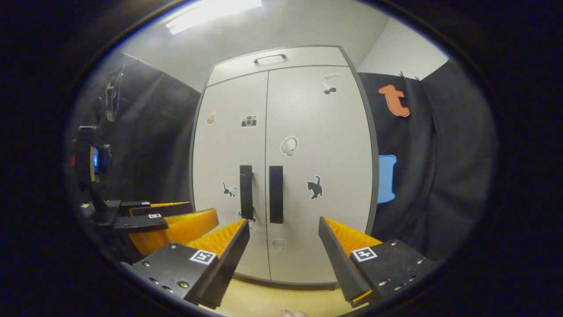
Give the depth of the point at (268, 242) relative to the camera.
Approximately 322 millimetres

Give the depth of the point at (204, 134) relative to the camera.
Approximately 382 millimetres

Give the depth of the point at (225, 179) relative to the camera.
Approximately 358 millimetres

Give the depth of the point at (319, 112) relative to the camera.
Approximately 310 millimetres

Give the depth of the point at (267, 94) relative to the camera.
Approximately 351 millimetres

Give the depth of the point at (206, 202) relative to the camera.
Approximately 369 millimetres

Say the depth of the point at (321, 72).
Approximately 317 millimetres

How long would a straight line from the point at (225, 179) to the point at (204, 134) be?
Approximately 174 millimetres

